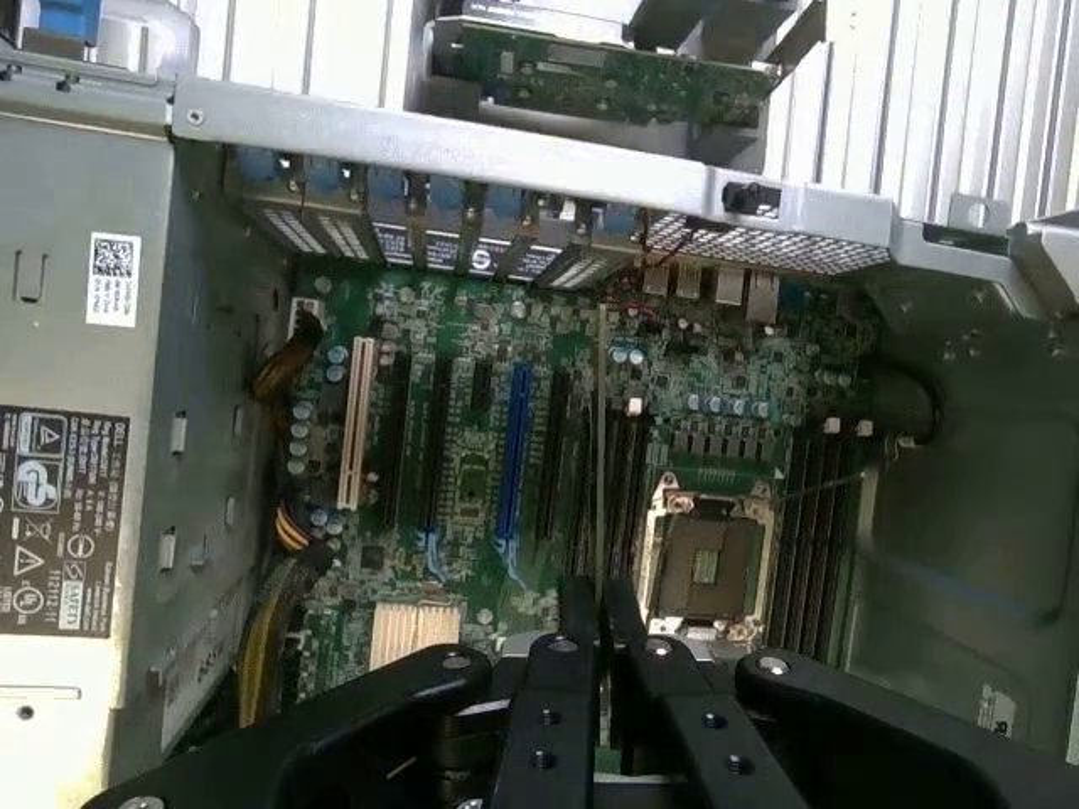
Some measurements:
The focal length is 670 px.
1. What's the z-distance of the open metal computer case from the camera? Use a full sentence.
The range from the camera to the open metal computer case is 19.0 centimeters.
